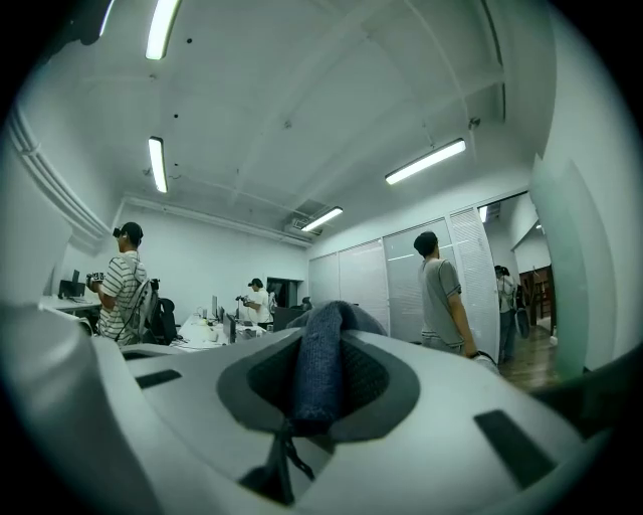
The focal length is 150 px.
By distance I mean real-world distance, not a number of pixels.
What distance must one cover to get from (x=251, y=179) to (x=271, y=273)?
233.6 cm

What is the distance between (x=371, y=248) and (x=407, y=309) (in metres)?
1.31

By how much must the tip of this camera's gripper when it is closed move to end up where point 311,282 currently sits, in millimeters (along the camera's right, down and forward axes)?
(-228, 719, 4129)

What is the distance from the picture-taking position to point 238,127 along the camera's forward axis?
5.366 feet

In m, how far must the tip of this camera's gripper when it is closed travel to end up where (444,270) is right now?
1.22

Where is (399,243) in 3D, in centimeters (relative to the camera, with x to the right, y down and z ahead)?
(140.1, -19.4, 249.8)

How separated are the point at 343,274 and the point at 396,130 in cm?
287.7

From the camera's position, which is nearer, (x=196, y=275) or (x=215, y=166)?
(x=215, y=166)

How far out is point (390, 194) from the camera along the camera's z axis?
272.0 cm

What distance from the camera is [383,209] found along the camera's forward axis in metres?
2.82

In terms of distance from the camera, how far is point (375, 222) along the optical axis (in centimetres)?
293.0

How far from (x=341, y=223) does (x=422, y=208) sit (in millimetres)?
1906

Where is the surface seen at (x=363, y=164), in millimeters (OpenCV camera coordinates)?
(827, -1741, 2607)

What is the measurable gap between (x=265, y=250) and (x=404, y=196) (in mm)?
3472

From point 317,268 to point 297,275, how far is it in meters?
0.70

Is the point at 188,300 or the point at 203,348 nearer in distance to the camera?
the point at 203,348

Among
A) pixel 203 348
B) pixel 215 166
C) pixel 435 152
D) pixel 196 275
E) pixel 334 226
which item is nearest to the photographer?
pixel 203 348

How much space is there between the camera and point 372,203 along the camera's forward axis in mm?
3034

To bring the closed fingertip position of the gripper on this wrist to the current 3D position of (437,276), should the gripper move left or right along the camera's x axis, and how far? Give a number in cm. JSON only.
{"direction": "right", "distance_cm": 86.9}

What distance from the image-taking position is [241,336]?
0.89m

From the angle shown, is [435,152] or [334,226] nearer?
[435,152]

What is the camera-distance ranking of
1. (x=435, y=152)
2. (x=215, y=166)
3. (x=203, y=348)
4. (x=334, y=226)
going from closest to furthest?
(x=203, y=348) → (x=435, y=152) → (x=215, y=166) → (x=334, y=226)

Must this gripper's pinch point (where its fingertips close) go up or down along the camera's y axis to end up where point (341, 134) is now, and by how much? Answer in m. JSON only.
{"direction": "up", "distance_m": 1.963}

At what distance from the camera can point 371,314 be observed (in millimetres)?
2671

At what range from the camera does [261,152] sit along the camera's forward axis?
2210mm

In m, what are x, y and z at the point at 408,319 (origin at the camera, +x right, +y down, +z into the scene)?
(1.428, 1.045, 2.144)

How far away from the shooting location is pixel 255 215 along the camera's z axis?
148.94 inches
